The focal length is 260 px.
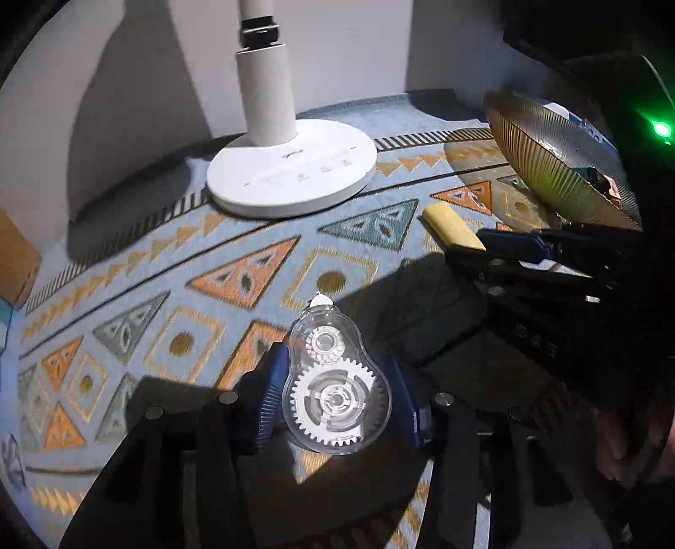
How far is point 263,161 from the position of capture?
0.20 m

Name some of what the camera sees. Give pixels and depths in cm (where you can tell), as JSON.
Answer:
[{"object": "bowl", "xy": [557, 161]}, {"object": "block", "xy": [454, 230], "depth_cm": 16.3}, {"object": "white desk lamp", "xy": [291, 169], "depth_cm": 19.5}, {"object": "woven patterned mat", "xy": [169, 270], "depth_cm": 16.5}, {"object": "tape dispenser", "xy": [336, 391], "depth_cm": 10.7}]

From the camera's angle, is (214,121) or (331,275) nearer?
(331,275)

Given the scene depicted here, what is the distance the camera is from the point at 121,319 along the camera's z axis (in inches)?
5.63

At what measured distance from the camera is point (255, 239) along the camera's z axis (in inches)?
6.96

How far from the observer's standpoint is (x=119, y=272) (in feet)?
0.55

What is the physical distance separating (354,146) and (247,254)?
0.453 feet

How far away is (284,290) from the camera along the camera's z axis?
0.504 feet

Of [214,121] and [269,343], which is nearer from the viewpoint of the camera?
[269,343]

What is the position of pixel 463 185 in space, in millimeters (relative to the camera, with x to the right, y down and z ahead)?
(120, -90, 210)

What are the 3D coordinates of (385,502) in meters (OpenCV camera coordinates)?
(0.024, 0.103, 0.088)

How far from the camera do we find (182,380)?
0.12m

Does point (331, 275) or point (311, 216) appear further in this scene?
point (311, 216)

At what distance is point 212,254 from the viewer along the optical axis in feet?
0.56

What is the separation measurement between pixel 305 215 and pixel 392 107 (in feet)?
0.81

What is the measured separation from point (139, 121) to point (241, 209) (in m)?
0.20

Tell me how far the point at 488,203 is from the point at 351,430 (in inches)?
8.38

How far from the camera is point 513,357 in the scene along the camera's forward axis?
4.85 inches
